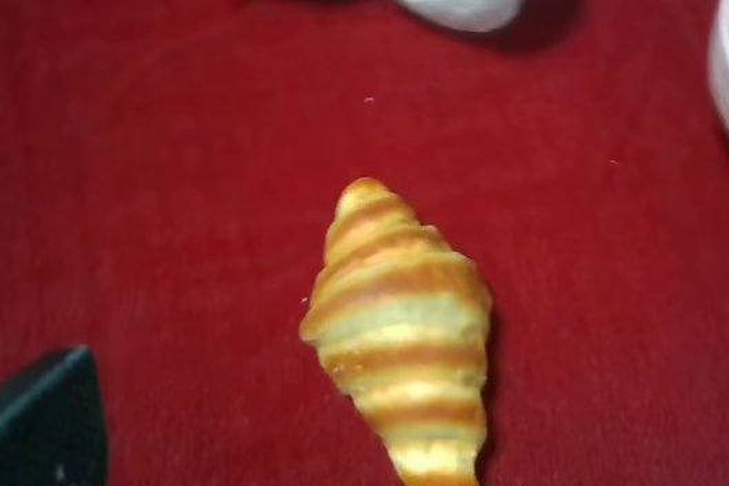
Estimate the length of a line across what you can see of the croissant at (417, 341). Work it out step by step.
True span: about 8.1 cm
Edge pixels: (343, 393), (489, 292)
Span in pixels = sqrt((489 - 343)^2 + (393 - 292)^2) = 178 px
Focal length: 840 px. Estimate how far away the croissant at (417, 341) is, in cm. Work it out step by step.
Depth = focal length * true span / span in pixels = 840 * 8.1 / 178 = 38.2 cm
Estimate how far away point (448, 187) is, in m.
0.44
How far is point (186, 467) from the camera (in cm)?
37.5
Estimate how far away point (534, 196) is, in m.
0.44
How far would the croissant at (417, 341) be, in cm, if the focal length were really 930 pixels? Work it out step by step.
Depth = focal length * true span / span in pixels = 930 * 8.1 / 178 = 42.3 cm
